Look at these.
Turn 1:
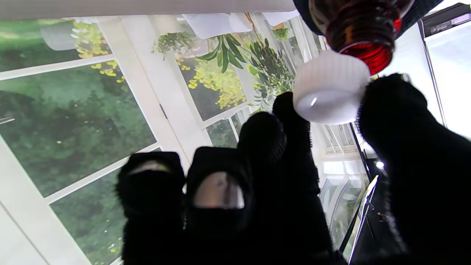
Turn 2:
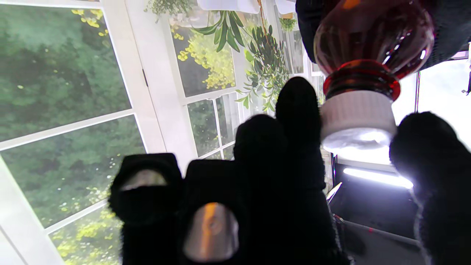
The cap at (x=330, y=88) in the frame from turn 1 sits 8.1 cm from the camera.
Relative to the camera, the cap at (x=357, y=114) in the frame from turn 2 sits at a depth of 10.3 cm.
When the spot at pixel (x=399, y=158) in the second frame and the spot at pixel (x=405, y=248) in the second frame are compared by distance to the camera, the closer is the spot at pixel (x=399, y=158) in the second frame.
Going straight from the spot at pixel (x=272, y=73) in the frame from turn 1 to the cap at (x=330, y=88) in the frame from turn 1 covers 78.0 cm.
